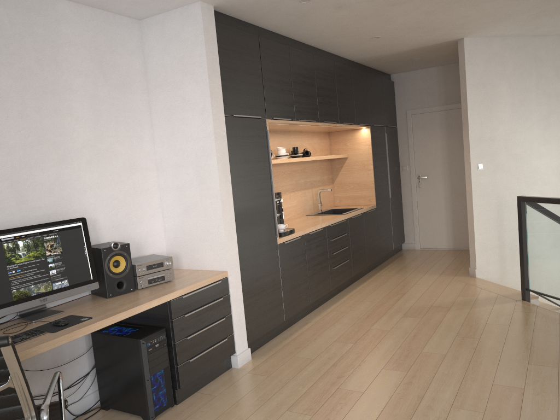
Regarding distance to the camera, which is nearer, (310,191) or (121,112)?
(121,112)

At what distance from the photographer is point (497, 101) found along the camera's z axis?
551cm

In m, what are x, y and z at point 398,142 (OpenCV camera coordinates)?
(1.83, -1.04, 7.45)

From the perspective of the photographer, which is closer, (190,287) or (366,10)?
(190,287)

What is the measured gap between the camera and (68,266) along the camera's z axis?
2.94m

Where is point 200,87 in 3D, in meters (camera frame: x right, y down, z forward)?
(-0.58, -0.89, 3.53)

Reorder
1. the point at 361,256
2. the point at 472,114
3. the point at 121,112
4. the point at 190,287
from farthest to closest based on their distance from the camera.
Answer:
the point at 361,256, the point at 472,114, the point at 121,112, the point at 190,287

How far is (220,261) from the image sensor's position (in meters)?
3.64

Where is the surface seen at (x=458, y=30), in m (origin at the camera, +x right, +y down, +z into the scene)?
(1.83, -1.84, 4.98)

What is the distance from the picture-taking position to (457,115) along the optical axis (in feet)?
22.9

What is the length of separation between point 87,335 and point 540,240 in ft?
12.6

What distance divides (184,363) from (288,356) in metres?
0.95

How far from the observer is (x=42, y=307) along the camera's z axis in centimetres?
294

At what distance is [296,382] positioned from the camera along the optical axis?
3344mm

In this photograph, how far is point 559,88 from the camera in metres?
5.71

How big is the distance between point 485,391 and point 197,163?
8.10ft

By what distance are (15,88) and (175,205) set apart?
1375 mm

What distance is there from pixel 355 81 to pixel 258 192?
8.82 ft

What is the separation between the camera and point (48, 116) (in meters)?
3.05

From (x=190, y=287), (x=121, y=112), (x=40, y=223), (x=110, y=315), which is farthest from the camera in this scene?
(x=121, y=112)

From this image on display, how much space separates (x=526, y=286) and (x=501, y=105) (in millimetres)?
2131

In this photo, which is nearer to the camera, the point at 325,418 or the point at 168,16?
the point at 325,418

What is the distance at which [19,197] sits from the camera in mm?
2869
